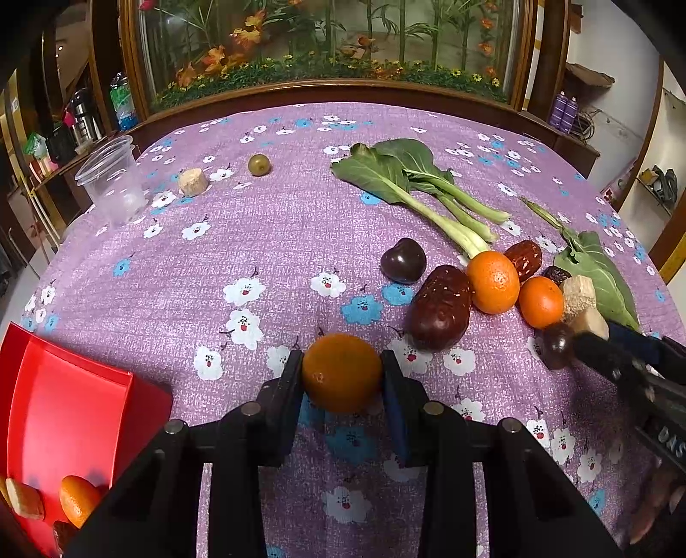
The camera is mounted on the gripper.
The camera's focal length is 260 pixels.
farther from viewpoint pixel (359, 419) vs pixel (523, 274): pixel (523, 274)
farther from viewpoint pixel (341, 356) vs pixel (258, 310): pixel (258, 310)
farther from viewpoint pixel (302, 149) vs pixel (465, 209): pixel (302, 149)
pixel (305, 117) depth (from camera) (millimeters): 378
